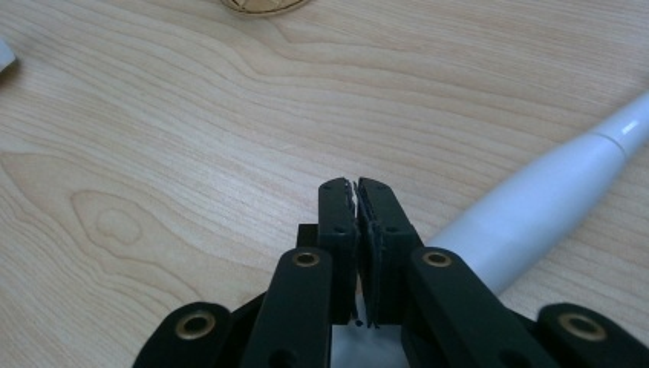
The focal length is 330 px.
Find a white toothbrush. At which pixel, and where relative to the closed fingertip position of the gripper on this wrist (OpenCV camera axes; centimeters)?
[551, 190], offset (7.1, -0.6, 0.3)

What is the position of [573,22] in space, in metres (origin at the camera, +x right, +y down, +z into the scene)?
(0.114, -0.074, 0.150)

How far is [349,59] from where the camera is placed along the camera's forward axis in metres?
0.16

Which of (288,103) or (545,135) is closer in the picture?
(545,135)

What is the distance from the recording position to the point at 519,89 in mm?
139

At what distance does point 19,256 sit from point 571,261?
21.3 centimetres

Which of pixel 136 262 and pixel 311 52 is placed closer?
pixel 136 262

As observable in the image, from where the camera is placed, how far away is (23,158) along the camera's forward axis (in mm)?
164

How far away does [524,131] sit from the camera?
0.13 metres

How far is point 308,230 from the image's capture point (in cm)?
9.1

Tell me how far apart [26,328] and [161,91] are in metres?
0.12

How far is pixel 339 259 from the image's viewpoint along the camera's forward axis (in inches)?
3.07

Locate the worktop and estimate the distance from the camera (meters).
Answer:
[190, 131], 0.156 meters

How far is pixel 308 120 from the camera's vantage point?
0.486 feet

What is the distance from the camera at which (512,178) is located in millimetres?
122

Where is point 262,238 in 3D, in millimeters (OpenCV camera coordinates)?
(-23, 20, 127)

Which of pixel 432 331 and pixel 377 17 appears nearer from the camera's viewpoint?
pixel 432 331

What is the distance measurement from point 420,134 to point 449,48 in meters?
0.05

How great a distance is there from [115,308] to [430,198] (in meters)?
0.12
